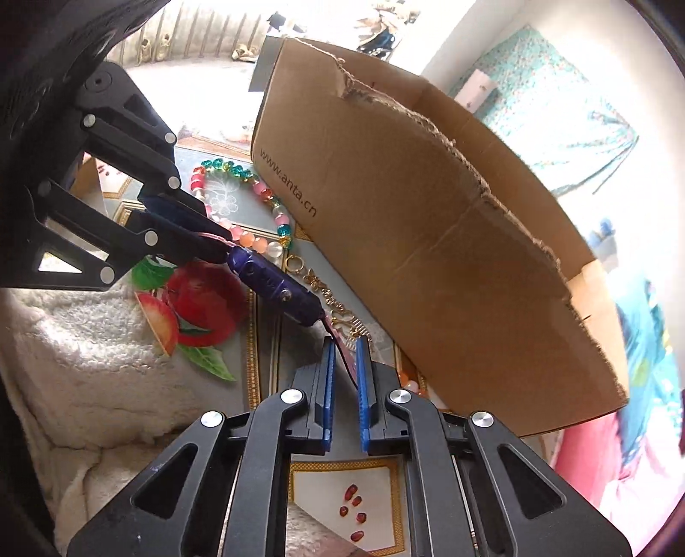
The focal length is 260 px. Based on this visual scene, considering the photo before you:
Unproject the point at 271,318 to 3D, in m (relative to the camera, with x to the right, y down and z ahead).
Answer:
(-0.043, 0.020, 0.137)

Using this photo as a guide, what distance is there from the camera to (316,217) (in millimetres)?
162

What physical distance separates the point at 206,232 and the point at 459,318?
0.422 ft

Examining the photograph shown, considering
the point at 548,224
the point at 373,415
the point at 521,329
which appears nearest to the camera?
the point at 373,415

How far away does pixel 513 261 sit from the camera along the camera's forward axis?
88 mm

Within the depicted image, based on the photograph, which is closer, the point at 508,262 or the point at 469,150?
the point at 508,262

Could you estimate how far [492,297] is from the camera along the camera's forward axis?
100 millimetres

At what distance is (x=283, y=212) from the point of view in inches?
6.91

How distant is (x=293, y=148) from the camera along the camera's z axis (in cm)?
14.7

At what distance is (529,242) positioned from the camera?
0.080m

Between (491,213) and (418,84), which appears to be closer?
(491,213)

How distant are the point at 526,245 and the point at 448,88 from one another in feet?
7.471

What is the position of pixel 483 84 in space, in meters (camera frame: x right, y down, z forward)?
(0.957, -1.416, 1.308)

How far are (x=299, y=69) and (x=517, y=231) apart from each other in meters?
0.145

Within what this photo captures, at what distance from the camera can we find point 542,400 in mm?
97

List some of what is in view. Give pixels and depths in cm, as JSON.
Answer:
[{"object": "beads", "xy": [240, 172], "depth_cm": 17.7}, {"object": "watch", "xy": [274, 283], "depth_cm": 11.5}]

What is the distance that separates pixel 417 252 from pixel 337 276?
67 mm

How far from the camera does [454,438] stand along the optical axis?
0.061m
